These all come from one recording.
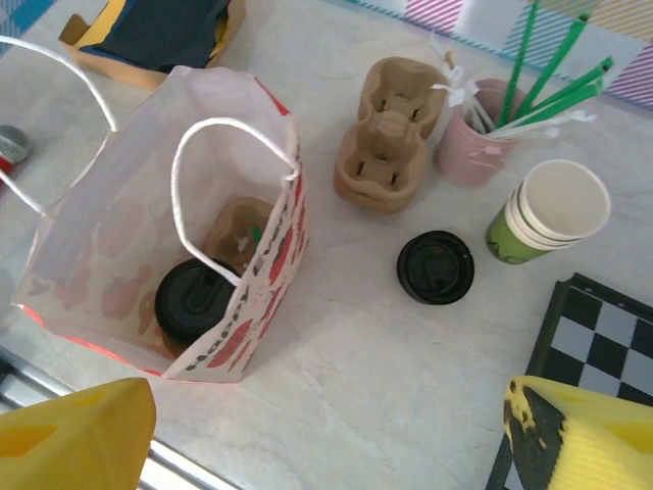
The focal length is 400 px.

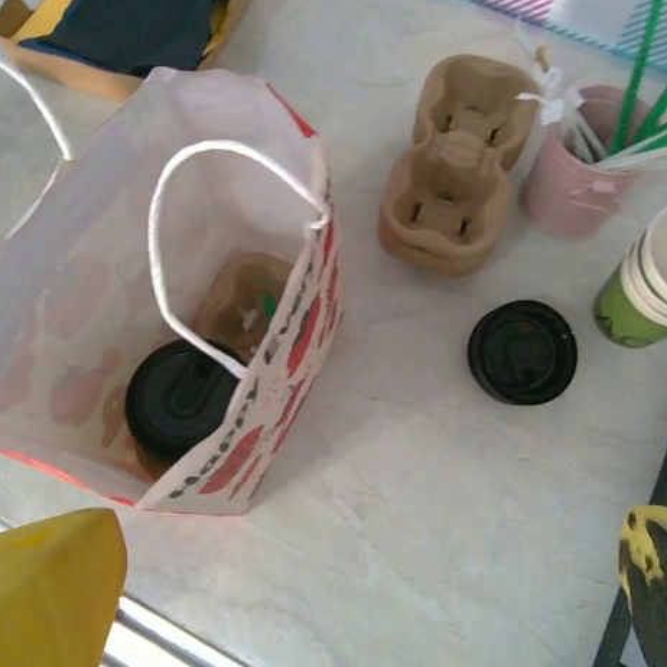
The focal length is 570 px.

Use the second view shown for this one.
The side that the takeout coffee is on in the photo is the left.
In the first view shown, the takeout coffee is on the left.
